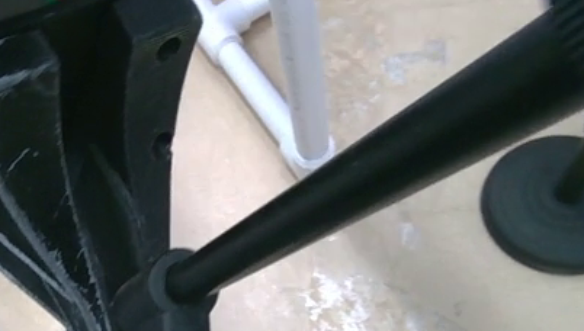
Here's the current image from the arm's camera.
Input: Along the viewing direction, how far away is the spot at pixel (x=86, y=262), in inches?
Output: 6.8 in
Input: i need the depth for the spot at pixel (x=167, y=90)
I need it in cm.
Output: 16.6 cm
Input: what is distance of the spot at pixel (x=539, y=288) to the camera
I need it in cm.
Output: 47.8 cm
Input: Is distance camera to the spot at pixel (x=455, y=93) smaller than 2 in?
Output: nope
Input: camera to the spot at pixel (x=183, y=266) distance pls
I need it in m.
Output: 0.140 m
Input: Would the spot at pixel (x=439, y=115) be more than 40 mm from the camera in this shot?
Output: yep
